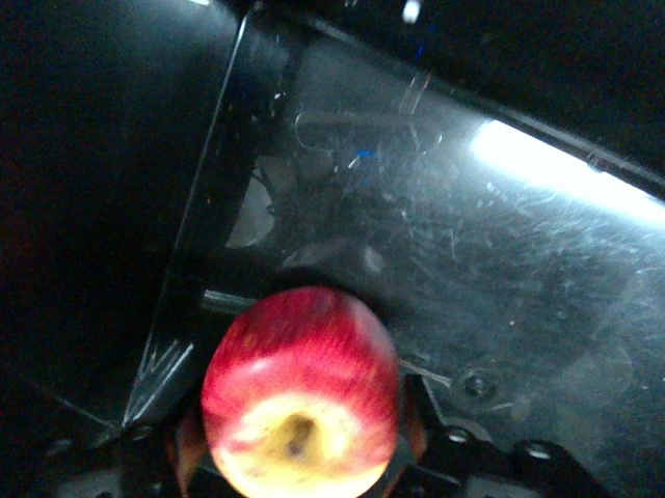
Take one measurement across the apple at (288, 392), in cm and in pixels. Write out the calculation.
Actual size ≈ 6.5 cm
Endpoints: (202, 392), (399, 392)
Size in the image = 399 − 202 = 197 px
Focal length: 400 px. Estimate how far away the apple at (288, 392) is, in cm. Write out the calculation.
Distance from the camera = focal length × actual size / size in the image = 400 × 6.5 / 197 = 13.2 cm
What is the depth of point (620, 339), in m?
0.166
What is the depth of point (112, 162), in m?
0.118
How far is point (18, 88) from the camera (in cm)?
8.3
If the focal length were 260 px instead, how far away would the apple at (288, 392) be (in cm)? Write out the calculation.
Distance from the camera = focal length × actual size / size in the image = 260 × 6.5 / 197 = 8.6 cm
